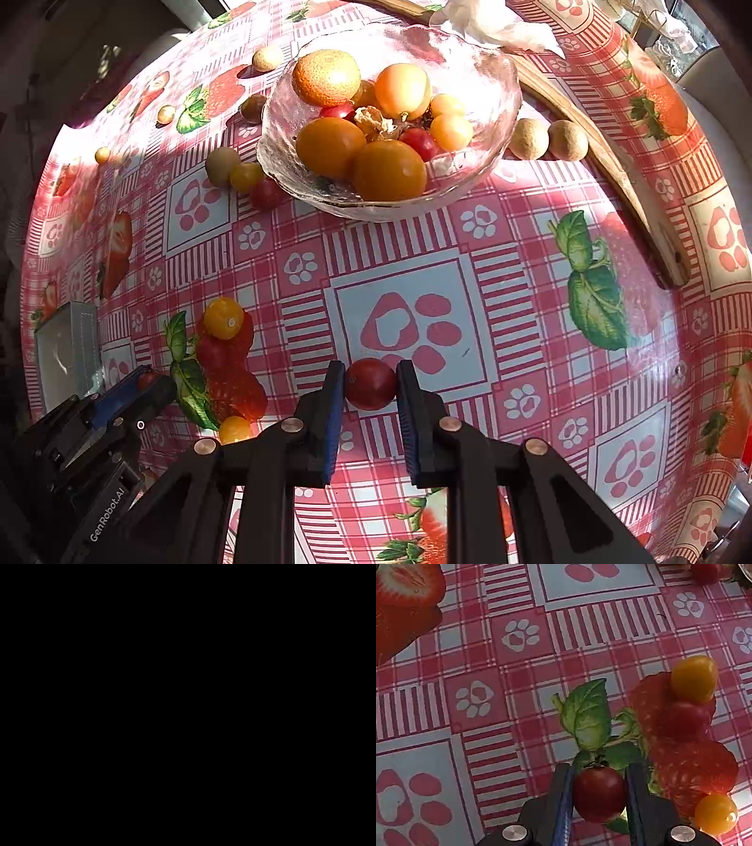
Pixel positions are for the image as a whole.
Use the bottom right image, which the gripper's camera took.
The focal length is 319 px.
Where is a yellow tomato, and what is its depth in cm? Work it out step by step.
Location: (693, 679)
Edges: (693, 655), (693, 704)
Size in pixels = 704 - 655 = 49 px
True size: about 2.4 cm
Distance from the camera = focal length * true size / size in pixels = 319 * 2.4 / 49 = 15.6 cm
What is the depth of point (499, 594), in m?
0.168
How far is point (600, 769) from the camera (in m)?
0.118
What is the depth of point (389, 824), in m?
0.125
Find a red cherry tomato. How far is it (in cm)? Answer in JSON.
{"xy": [600, 793], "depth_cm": 11.2}
